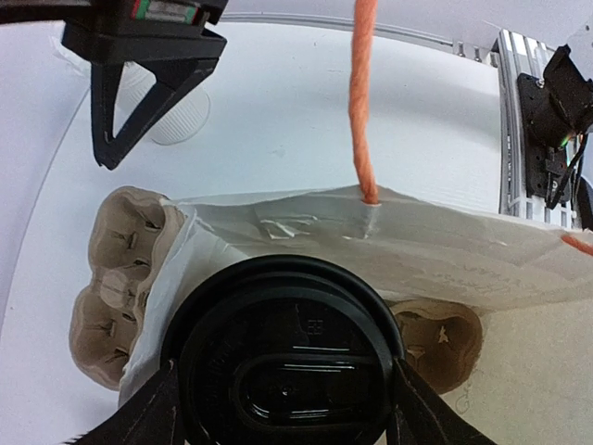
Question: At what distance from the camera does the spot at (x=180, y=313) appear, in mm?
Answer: 94 millimetres

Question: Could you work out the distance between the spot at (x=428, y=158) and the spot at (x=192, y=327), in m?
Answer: 0.351 metres

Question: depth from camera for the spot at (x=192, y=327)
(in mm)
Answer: 93 millimetres

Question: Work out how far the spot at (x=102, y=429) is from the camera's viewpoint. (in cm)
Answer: 5.1 centimetres

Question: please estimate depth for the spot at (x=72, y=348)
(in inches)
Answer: 10.6 inches

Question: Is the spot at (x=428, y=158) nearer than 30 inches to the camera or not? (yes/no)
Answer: yes

